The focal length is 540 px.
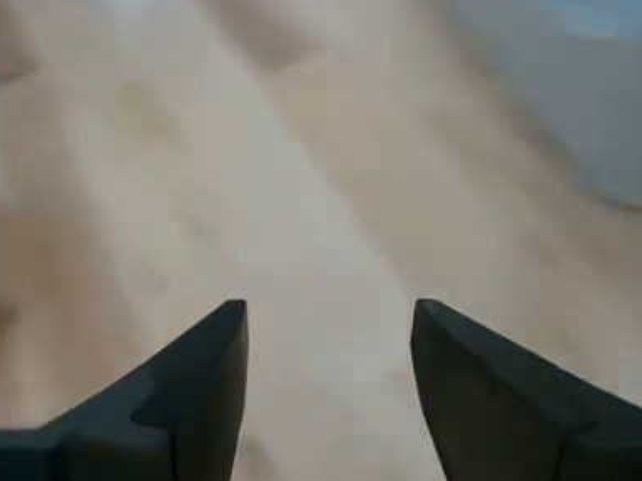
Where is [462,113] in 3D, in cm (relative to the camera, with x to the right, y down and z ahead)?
(5.8, -5.2, 22.6)

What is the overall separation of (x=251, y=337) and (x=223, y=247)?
0.129ft

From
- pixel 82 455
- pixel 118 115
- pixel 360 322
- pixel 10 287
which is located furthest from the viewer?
pixel 118 115

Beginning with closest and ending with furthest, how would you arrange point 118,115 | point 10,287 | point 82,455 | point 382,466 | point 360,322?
point 82,455, point 382,466, point 360,322, point 10,287, point 118,115

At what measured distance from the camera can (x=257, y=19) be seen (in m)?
0.28

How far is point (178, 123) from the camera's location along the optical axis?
0.24 m

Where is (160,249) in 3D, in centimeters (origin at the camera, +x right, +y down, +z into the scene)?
(-6.4, 0.4, 21.1)

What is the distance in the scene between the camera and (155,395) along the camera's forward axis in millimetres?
66

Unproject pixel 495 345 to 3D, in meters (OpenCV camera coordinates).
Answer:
(0.026, 0.016, 0.084)

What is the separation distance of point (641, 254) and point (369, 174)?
0.319 feet

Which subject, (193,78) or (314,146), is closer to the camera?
(314,146)

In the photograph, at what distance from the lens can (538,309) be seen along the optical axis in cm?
18.1

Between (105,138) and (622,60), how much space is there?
0.21 meters

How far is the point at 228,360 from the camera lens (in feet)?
0.27

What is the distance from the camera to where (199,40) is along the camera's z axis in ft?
0.89

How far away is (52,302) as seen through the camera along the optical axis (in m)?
0.20

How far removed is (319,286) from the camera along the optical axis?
0.20 meters

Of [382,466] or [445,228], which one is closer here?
[382,466]

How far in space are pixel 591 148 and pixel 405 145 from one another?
6.7cm

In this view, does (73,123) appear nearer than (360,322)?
No

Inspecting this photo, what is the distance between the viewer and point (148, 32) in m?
0.28

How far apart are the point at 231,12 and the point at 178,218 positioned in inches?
5.08

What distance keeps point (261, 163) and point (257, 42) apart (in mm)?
77
